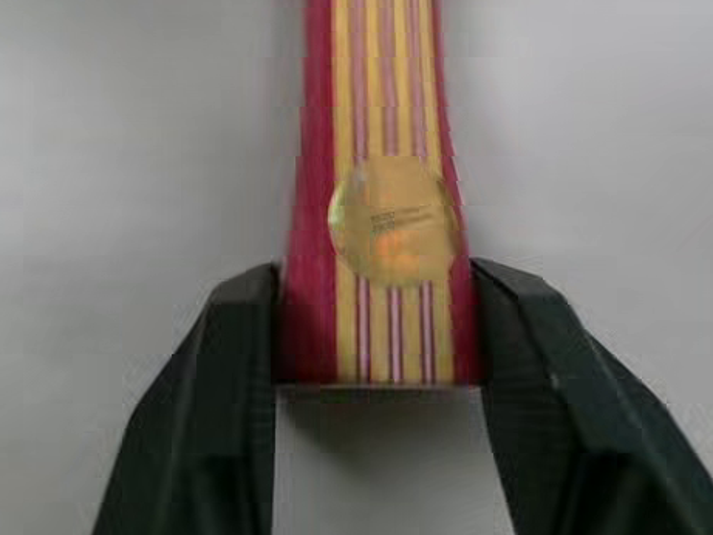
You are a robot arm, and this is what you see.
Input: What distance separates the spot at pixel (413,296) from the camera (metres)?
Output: Around 0.085 m
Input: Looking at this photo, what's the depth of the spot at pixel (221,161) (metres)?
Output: Around 0.104 m
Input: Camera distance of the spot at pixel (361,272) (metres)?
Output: Around 0.084 m
